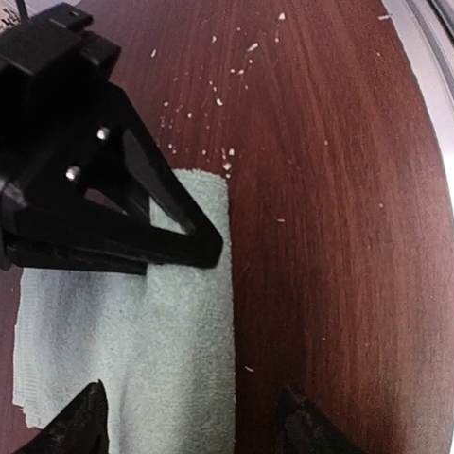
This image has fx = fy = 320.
Query: Gripper pointing at the towel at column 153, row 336 with under 3.3 cm of offset from its axis? True or false?
Result: true
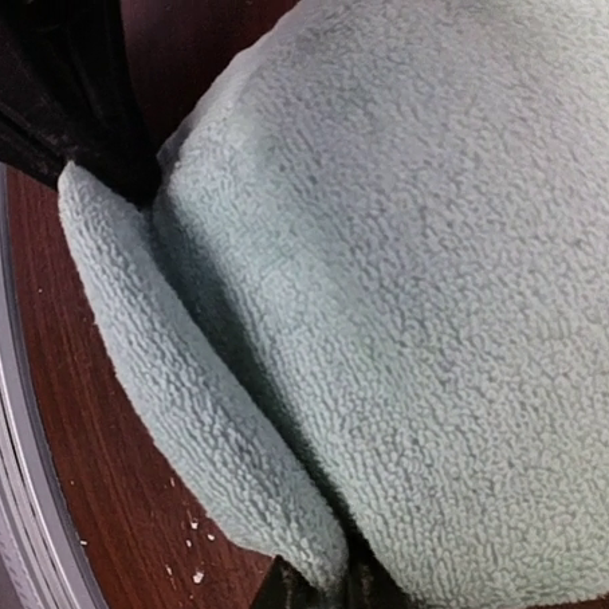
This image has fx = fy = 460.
Query: Gripper pointing at the towel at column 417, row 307 with under 3 cm of offset from its axis? True or false?
Result: false
